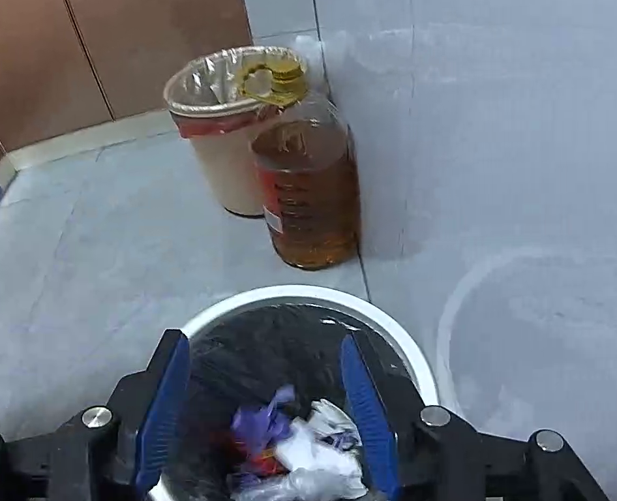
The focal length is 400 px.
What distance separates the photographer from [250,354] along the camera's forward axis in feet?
1.303

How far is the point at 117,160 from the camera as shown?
3.421 feet

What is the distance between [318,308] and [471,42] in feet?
0.891

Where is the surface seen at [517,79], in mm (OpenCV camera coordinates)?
(80, -62, 126)

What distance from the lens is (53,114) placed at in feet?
3.195

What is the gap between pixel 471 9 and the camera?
14.2cm

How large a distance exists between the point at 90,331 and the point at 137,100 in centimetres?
66.9

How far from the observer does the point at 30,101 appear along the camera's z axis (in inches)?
36.19

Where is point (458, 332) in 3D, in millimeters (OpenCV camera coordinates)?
(99, 53, 245)

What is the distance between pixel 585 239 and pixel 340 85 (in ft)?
1.840

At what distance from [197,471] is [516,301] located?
0.305m

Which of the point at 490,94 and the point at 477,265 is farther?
the point at 477,265

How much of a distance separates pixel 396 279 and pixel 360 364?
33.5 cm

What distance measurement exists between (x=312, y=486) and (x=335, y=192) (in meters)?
0.416

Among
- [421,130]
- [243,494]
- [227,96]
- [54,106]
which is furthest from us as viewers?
[54,106]

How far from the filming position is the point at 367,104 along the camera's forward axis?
0.426m

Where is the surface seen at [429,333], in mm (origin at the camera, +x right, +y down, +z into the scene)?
(102, 69, 321)

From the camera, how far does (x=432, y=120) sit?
234 mm

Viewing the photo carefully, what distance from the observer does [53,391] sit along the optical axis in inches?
23.13

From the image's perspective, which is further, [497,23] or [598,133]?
[497,23]

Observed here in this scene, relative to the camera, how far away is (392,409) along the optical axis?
86mm

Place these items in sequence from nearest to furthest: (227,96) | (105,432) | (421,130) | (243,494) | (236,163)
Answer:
(105,432)
(421,130)
(243,494)
(236,163)
(227,96)

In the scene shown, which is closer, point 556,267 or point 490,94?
point 556,267
